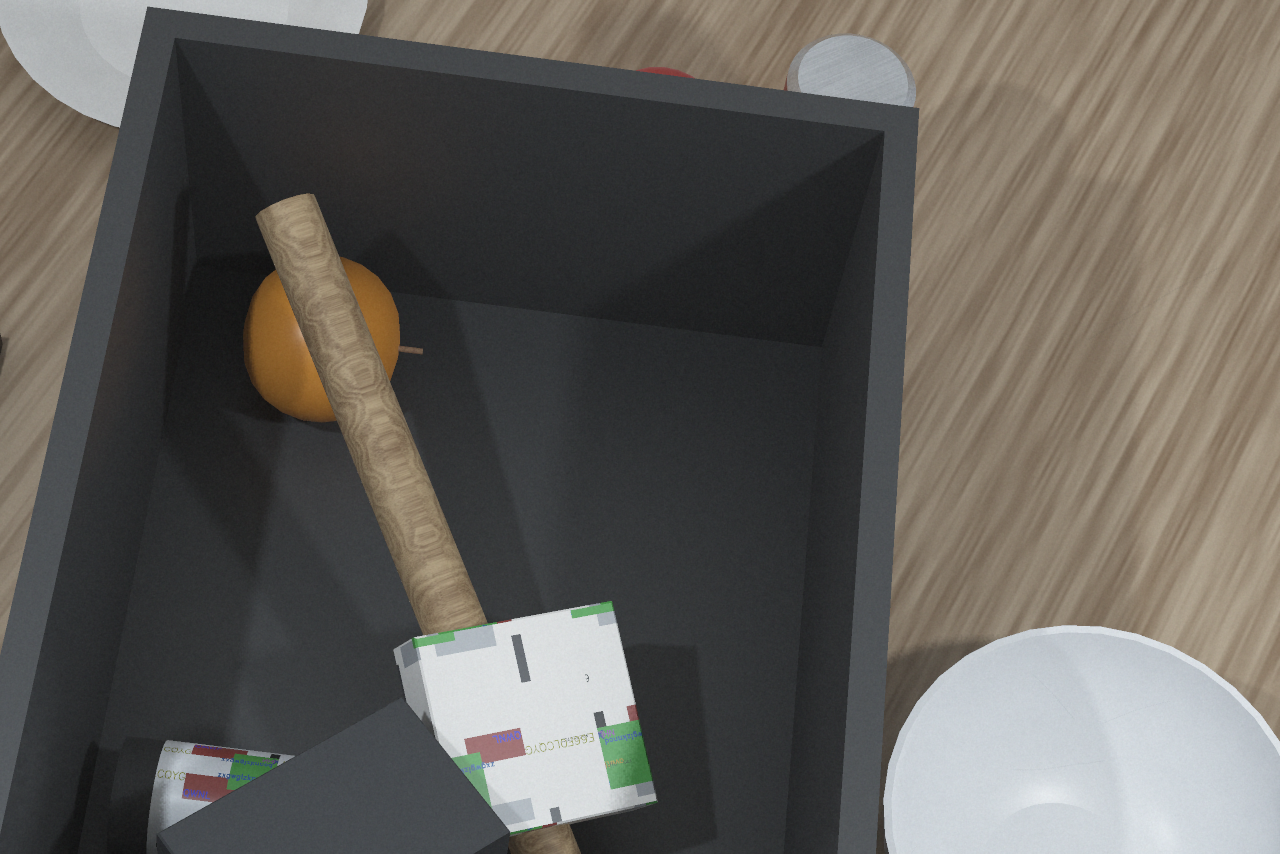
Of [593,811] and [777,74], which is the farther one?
[777,74]

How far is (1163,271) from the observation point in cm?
125.4

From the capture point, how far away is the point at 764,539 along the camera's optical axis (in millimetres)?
1169

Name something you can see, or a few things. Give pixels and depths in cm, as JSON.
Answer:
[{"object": "box", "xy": [535, 714], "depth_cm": 104.4}]

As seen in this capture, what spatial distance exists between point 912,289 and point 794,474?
112 mm

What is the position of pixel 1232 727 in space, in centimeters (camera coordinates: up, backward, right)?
(-11.8, -109.1, 23.3)

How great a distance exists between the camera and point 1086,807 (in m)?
1.122

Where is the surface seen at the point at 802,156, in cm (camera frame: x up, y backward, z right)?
(10.6, -109.0, 6.4)

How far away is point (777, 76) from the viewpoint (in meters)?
1.286

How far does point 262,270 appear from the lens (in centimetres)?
120.4

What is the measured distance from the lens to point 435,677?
1033 millimetres

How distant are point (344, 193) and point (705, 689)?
0.252 metres

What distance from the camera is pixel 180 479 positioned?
45.58 inches

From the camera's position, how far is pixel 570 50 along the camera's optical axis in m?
1.283

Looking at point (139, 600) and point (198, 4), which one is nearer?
point (139, 600)

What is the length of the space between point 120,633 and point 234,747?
0.067m

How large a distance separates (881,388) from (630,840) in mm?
218
